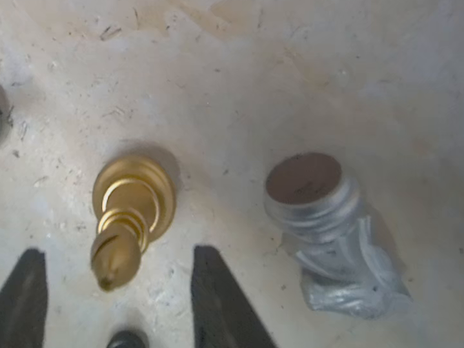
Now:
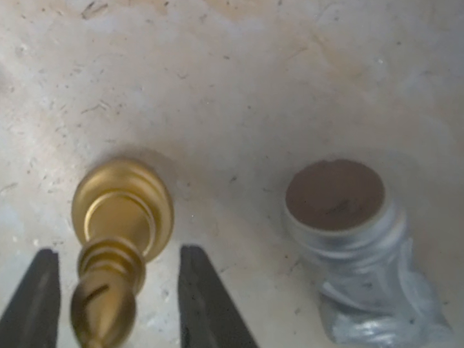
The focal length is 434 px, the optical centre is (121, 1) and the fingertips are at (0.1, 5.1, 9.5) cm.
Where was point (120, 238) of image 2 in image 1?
[131, 208]
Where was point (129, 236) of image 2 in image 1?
[138, 209]
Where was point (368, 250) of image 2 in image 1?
[327, 218]
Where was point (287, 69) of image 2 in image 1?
[267, 79]
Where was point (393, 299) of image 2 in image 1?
[357, 268]
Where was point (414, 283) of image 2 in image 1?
[375, 256]
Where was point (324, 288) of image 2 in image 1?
[299, 259]
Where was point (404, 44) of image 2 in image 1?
[362, 58]
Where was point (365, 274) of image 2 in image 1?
[329, 242]
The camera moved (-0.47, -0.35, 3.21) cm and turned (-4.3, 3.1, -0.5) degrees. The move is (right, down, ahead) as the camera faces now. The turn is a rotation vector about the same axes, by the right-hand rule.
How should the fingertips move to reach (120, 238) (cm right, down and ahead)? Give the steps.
Same point in image 1: (131, 208)
Lens distortion: small
Without the rotation = (131, 208) rotated by (4.3, -3.1, 0.5) degrees = (106, 169)
Disparity in y = 169 - 238 = -69 px
Pixels from centre = 169 - 1 = 168 px
Depth = (focal length · move down - pixels from centre · move ahead) / disparity = (434 · (-0.35) - 168 · 3.21) / (-69) = (-151.9 - 539.28) / (-69) = -691.18 / (-69) = 10.0 cm
Right of the camera ≈ 0.0 cm
Down from the camera ≈ 5.1 cm
Offset = (right, down, depth) - fingertips = (0.0, 5.1, 10.0) - (0.1, 5.1, 9.5) = (-0.1, 0.0, 0.5) cm
If I closed now, would that point be between the fingertips? yes
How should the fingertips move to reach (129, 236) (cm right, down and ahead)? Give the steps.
Same point in image 1: (138, 209)
Lens distortion: small
Without the rotation = (138, 209) rotated by (4.3, -3.1, 0.5) degrees = (113, 170)
Disparity in y = 170 - 236 = -66 px
Pixels from centre = 170 - 1 = 169 px
Depth = (focal length · move down - pixels from centre · move ahead) / disparity = (434 · (-0.35) - 169 · 3.21) / (-66) = (-151.9 - 542.49) / (-66) = -694.39 / (-66) = 10.5 cm
Right of the camera ≈ 0.2 cm
Down from the camera ≈ 5.3 cm
Offset = (right, down, depth) - fingertips = (0.2, 5.3, 10.5) - (0.1, 5.1, 9.5) = (0.1, 0.2, 1.0) cm
If I closed now, would that point be between the fingertips? maybe
